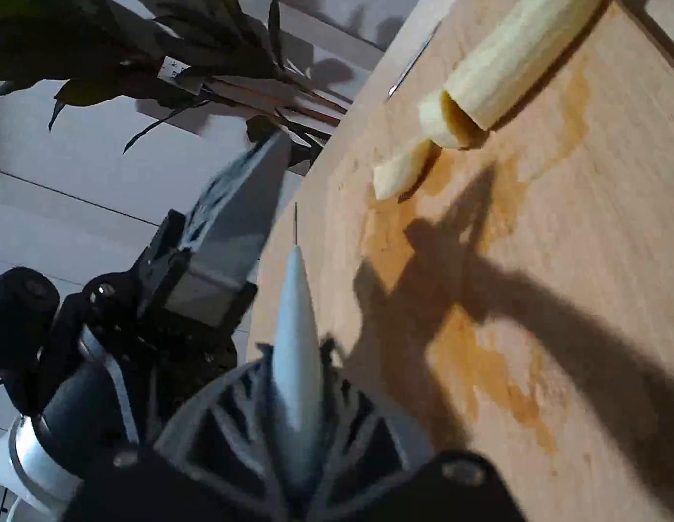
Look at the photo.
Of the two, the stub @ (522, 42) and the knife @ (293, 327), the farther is the stub.
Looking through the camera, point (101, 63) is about 119.4 cm away.
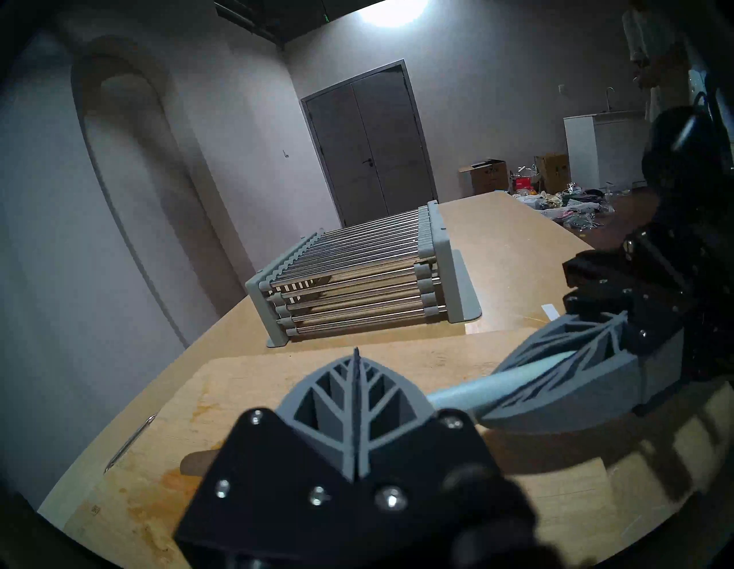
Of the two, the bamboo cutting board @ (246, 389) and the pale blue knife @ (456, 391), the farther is the bamboo cutting board.
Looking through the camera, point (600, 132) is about 244.5 cm away.
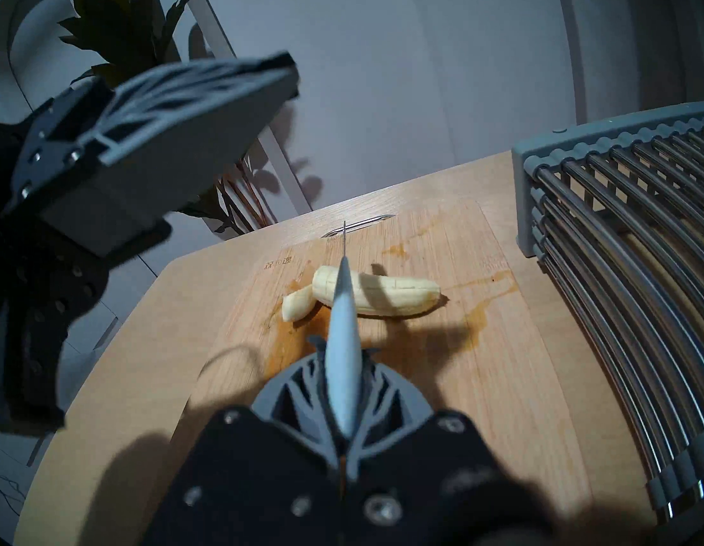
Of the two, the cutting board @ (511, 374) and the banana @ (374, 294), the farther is the banana.
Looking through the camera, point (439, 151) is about 147.4 cm away.
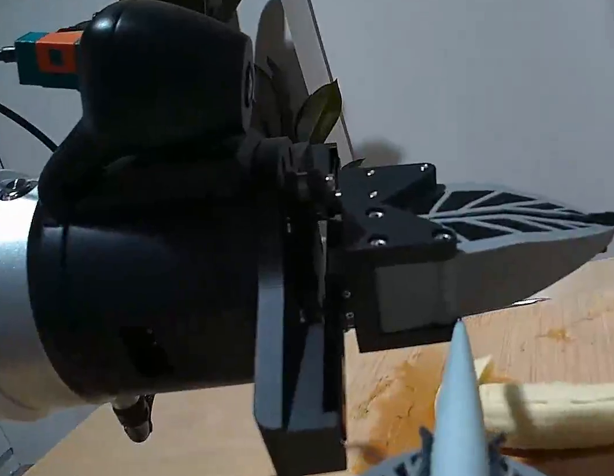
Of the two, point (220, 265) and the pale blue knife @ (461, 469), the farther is point (220, 265).
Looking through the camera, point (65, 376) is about 16.6 cm away.
